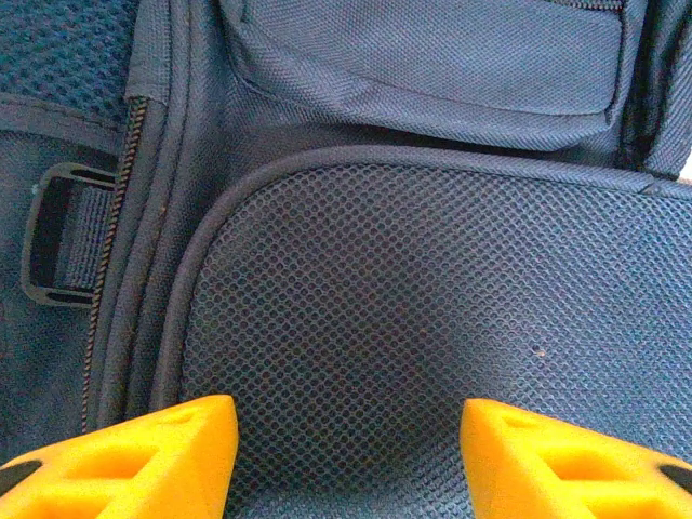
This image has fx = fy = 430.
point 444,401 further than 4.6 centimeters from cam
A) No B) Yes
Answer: B)
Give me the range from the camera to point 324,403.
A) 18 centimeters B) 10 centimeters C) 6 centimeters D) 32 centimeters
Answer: B)
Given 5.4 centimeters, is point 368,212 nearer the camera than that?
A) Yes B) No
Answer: B)
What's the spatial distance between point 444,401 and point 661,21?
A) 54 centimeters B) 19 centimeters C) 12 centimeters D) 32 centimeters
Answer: C)
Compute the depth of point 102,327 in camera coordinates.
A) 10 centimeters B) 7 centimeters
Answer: A)
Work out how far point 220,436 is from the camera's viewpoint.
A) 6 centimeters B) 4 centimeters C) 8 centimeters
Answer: C)
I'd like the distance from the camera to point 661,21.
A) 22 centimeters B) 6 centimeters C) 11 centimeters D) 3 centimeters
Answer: C)
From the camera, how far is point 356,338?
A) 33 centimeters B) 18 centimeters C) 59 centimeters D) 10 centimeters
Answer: D)
